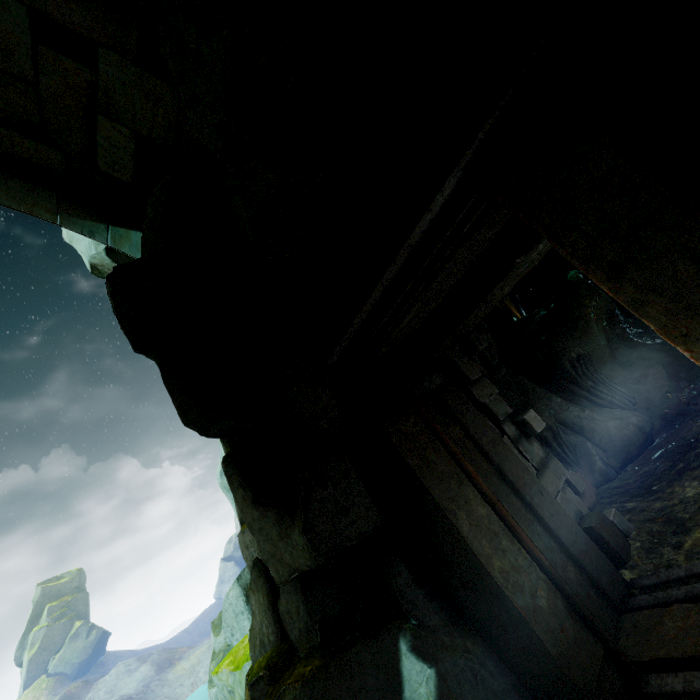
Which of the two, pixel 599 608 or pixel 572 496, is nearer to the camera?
pixel 599 608

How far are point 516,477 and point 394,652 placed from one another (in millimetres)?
2271

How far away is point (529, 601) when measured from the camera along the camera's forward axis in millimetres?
2902

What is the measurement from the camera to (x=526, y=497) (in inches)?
160

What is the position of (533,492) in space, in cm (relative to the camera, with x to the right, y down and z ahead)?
(218, 170, 417)

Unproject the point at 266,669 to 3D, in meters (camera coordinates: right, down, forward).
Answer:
(-0.96, 3.65, 4.00)

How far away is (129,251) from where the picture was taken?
5.52m

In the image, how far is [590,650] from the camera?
284 cm

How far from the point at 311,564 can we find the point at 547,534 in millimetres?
2631

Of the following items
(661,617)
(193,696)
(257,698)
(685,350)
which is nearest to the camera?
(685,350)

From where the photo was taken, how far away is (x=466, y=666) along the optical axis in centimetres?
302

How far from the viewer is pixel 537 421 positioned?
5289mm

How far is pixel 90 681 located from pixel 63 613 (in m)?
23.1

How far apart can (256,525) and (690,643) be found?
387 cm

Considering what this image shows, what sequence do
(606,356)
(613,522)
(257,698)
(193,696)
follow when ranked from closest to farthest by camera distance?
(257,698), (613,522), (606,356), (193,696)

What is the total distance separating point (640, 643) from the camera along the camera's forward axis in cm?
312

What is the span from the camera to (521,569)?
3068mm

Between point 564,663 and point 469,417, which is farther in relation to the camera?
point 469,417

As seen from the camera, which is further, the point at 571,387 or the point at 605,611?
the point at 571,387

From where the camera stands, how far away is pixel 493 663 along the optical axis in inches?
119

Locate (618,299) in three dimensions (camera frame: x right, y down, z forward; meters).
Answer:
(1.50, -0.28, 1.96)

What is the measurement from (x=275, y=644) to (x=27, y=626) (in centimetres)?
8173

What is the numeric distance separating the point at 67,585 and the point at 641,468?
85.0 meters
